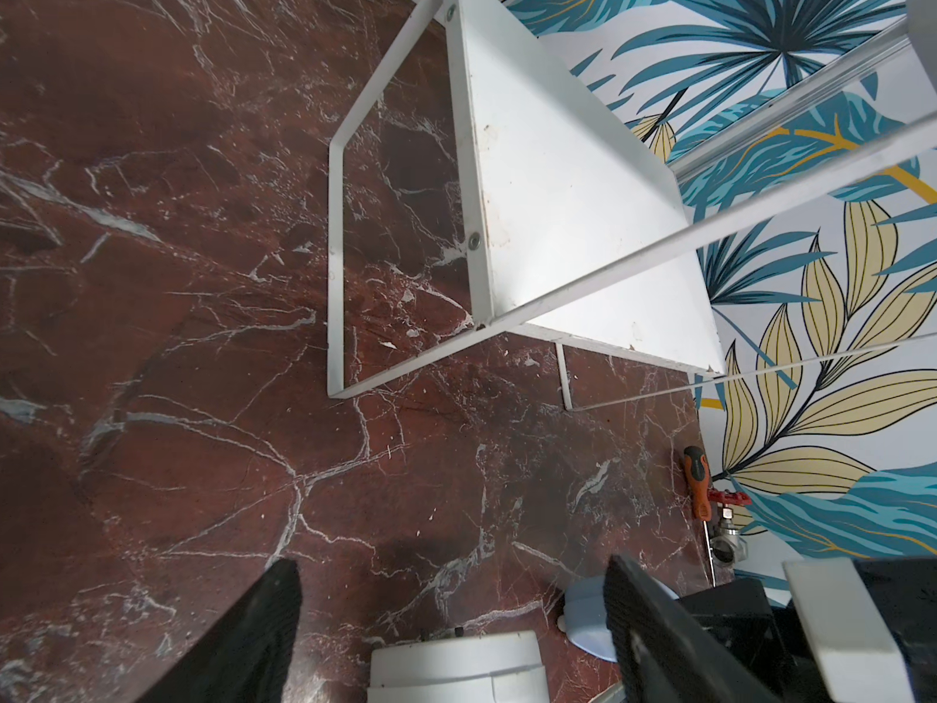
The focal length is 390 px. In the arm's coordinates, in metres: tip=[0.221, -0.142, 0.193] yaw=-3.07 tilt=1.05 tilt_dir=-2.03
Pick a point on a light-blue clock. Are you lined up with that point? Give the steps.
Light-blue clock: at (583, 614)
Spot straight below the gripper: (238, 540)
Gap right in the picture ~ 0.274 m
Gap up in the picture ~ -0.063 m
Picture right, in the arm's axes = (cos(yaw), sin(yaw)) = (cos(-3.07), sin(-3.07)) = (-0.997, -0.072)
Picture up, in the arm's axes = (-sin(yaw), cos(yaw)) = (0.072, -0.997)
Move = gap right * picture right + gap up * picture up = 0.274 * (-0.997, -0.072) + (-0.063) * (0.072, -0.997) = (-0.278, 0.043) m
Goal = tip + move = (0.221, -0.142) + (-0.278, 0.043) = (-0.057, -0.099) m
Length of the move = sqrt((-0.278)**2 + 0.043**2) = 0.281 m
Lined up (within 0.02 m)? 0.281 >= 0.02, so no
